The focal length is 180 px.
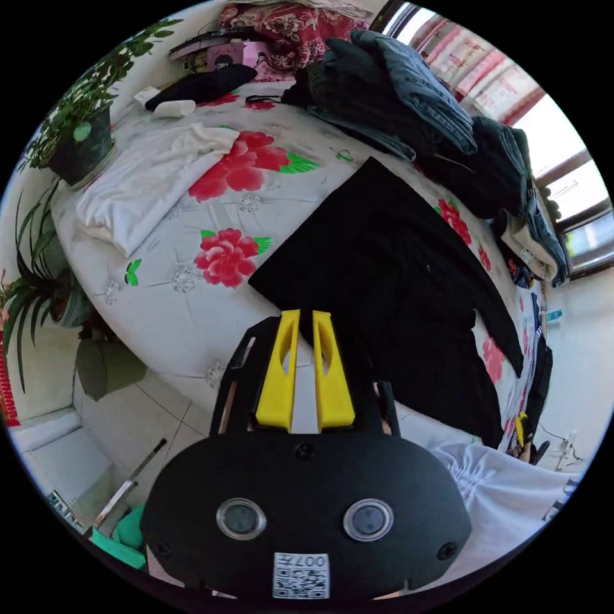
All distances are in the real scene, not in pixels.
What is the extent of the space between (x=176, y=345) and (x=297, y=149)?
428 millimetres

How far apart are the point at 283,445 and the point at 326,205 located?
0.330 m

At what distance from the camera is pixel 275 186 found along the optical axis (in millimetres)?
268

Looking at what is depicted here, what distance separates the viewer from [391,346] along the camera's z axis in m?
0.274

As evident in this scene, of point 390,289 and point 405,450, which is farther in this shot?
point 390,289

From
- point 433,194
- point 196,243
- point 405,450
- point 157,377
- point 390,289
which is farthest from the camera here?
point 433,194

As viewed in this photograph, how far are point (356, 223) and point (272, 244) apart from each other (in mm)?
151

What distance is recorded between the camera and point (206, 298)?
217 mm

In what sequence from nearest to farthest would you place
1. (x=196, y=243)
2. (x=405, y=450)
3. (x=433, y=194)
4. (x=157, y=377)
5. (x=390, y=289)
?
1. (x=405, y=450)
2. (x=157, y=377)
3. (x=196, y=243)
4. (x=390, y=289)
5. (x=433, y=194)

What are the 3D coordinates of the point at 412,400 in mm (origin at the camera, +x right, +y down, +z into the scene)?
(187, 158, 271)

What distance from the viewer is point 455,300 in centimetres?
32.3

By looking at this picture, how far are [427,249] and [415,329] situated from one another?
0.178 meters

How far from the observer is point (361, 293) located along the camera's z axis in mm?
267

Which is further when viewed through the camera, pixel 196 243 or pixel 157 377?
pixel 196 243

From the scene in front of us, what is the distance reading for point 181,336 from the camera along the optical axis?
201 mm

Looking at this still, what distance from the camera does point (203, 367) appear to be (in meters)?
0.204

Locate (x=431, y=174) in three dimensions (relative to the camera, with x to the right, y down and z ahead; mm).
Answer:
(394, -441, 393)

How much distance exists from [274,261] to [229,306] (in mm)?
88

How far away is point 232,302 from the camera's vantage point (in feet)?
0.741

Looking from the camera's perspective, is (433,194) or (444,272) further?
(433,194)

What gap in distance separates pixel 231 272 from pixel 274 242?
0.076 meters

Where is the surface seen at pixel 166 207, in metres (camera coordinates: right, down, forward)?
(-0.228, -0.168, 0.205)

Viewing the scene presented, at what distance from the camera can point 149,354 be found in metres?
0.186
